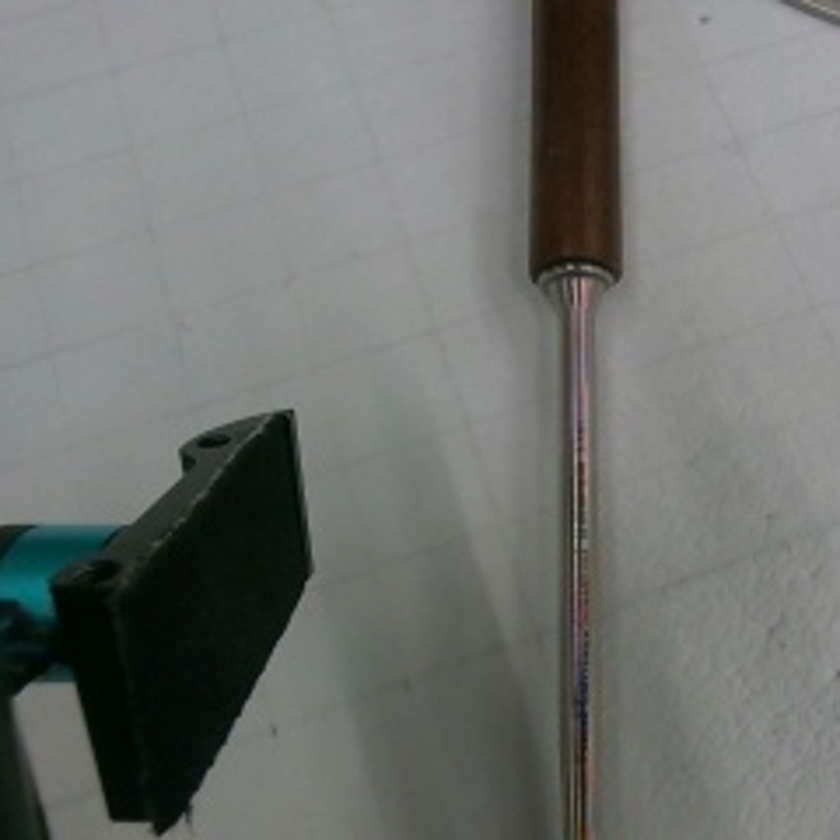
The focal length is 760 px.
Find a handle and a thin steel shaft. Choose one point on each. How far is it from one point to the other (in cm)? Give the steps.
Handle: pixel (575, 145), depth: about 14.1 cm
Thin steel shaft: pixel (575, 285), depth: about 14.0 cm
Difference in the image plane: about 2.6 cm
Depth difference = 14.1 - 14.0 = 0.1 cm
Straight-line distance = sqrt(difference in the image plane^2 + depth difference^2) = sqrt(2.6^2 + 0.1^2) = 2.6 cm
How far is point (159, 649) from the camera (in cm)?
6.5
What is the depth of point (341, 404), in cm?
14.3
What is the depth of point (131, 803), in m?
0.064
